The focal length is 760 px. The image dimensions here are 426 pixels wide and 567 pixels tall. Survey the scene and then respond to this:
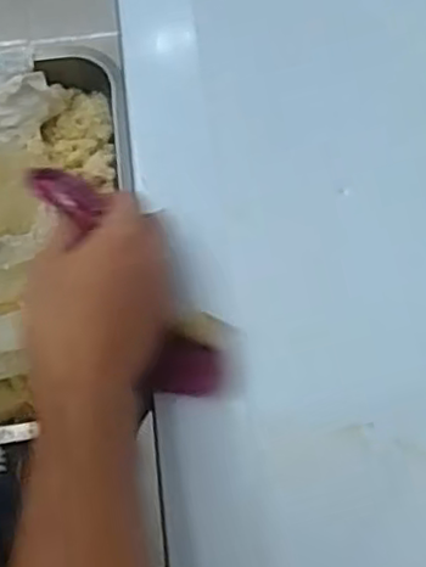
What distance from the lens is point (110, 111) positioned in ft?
2.109

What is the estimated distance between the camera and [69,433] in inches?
15.00

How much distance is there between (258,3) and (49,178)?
27.2cm

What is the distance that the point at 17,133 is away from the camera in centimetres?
62.9

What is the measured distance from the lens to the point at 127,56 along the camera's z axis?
0.650 meters

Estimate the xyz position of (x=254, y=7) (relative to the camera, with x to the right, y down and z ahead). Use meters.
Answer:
(0.036, -0.241, 0.641)

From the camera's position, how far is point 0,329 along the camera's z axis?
0.525 m

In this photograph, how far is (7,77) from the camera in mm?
623

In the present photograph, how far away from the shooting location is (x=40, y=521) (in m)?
0.363

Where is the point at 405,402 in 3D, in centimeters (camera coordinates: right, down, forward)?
(12.4, 7.4, 49.4)

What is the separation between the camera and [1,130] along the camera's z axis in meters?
0.625

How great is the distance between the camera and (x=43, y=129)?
0.651 m

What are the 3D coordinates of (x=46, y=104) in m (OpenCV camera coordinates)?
(-0.140, -0.153, 0.641)
